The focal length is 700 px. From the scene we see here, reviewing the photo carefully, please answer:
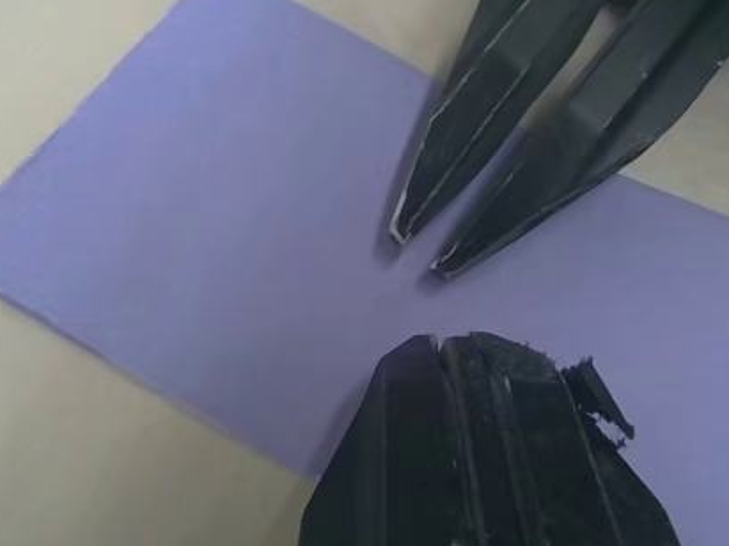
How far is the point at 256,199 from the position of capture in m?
0.11

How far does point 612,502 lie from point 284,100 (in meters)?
0.09

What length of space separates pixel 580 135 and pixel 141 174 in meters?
0.07

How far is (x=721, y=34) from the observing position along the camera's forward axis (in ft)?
0.35

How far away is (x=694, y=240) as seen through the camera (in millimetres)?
117

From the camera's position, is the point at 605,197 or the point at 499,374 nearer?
the point at 499,374

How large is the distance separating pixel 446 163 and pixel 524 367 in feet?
0.14

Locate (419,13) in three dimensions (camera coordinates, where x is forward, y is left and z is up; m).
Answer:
(0.135, -0.011, 0.050)

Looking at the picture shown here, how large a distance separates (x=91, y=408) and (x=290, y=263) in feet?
0.11

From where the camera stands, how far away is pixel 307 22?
0.428ft

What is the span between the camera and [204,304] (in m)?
0.10

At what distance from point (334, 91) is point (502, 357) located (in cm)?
6.5

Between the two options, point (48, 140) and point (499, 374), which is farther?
point (48, 140)

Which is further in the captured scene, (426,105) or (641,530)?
(426,105)

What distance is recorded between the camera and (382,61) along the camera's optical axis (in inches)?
5.00

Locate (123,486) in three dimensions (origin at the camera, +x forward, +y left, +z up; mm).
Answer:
(93, 32, -28)

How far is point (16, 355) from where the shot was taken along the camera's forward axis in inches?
3.90

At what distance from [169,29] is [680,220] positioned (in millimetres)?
96

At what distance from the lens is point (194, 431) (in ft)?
0.32

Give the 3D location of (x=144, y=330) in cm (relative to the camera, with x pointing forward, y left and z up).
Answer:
(10.1, 3.1, -0.8)

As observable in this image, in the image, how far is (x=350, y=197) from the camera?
0.11m
